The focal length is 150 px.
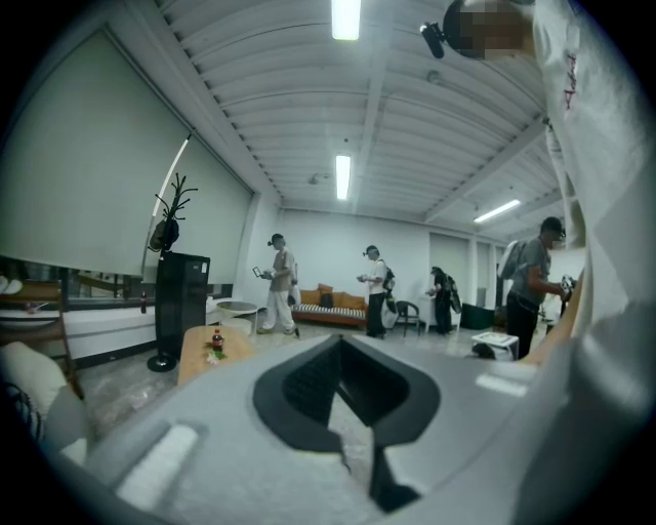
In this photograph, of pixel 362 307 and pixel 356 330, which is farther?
pixel 362 307

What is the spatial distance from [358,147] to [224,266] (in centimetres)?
292.3

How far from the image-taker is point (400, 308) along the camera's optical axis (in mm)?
3129

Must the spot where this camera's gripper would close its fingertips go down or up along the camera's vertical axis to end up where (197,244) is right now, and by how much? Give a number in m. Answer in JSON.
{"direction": "up", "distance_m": 0.261}

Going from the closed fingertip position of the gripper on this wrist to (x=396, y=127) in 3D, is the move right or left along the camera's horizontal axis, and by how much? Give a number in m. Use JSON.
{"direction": "right", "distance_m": 0.769}

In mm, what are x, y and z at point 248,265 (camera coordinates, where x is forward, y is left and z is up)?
(2830, 1679, -117)

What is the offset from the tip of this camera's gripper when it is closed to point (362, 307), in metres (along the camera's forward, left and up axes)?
(3.235, -0.636, -1.022)

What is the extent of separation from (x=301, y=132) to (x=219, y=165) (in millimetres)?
1397

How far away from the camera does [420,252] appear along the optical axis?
3.70 meters

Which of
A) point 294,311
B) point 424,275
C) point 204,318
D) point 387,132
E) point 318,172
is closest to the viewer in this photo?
point 204,318

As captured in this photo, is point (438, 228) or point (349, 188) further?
point (438, 228)

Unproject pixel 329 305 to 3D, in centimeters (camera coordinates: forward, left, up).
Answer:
(329.2, 8.7, -100.4)

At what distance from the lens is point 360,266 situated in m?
3.71

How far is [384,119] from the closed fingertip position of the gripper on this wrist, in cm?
224.3

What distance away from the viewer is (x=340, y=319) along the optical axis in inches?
115.68

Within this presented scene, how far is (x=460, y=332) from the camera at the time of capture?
2.81m

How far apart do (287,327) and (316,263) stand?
1.78 meters

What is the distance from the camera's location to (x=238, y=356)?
0.82 m

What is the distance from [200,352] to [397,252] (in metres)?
3.95

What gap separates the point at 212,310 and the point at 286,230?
8.453 ft

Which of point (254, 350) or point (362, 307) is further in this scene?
point (362, 307)

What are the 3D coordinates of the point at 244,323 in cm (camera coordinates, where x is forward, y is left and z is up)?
(202.1, 132.6, -96.0)

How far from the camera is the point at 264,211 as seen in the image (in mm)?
3234

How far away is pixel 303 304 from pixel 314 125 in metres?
3.29

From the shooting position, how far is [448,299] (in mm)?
2881

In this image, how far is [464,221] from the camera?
3.48m

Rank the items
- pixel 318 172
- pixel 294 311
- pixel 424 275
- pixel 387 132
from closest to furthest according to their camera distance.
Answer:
pixel 387 132 < pixel 318 172 < pixel 294 311 < pixel 424 275
